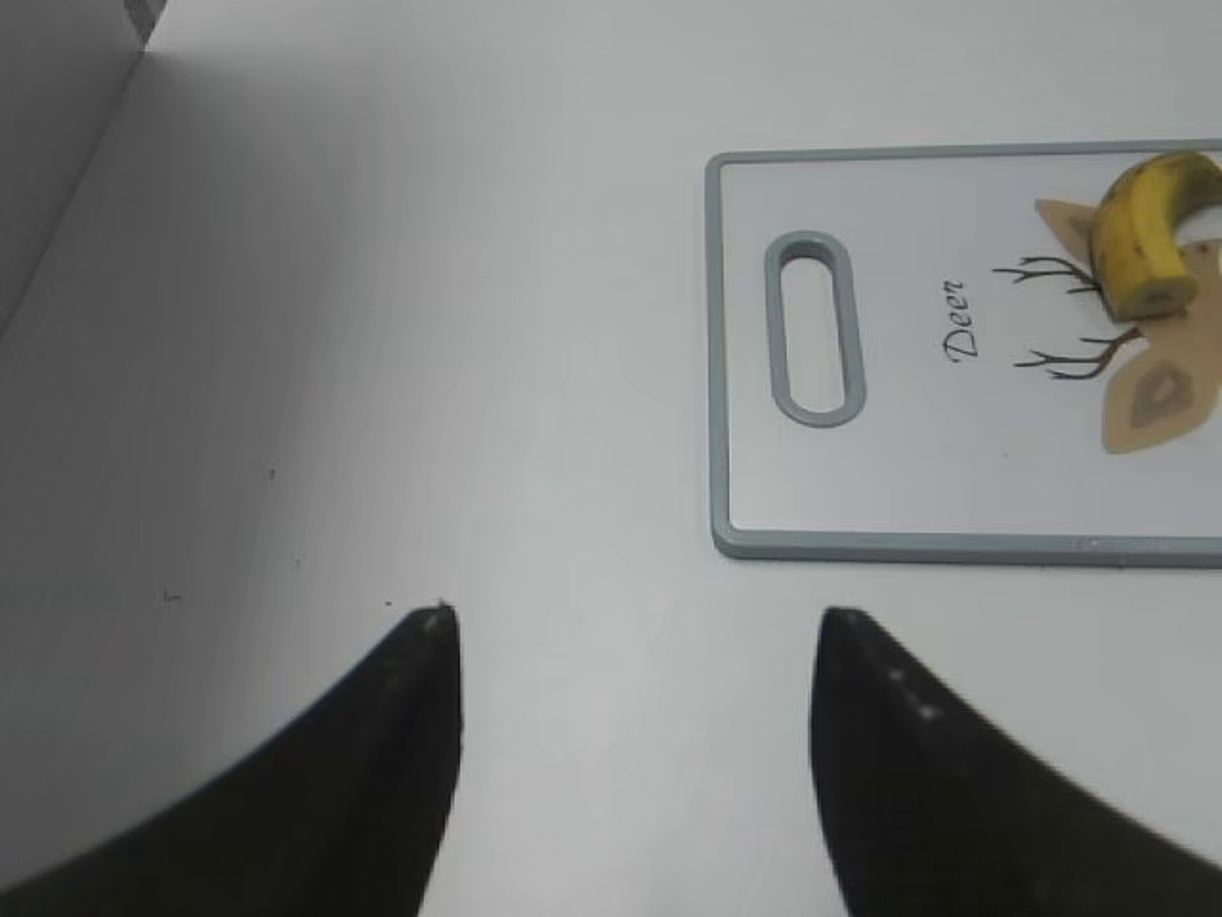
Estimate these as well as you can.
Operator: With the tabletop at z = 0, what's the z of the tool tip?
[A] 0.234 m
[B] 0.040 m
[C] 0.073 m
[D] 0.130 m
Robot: A
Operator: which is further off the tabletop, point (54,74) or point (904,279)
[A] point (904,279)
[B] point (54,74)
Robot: B
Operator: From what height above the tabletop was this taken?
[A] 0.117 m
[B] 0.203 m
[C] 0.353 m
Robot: C
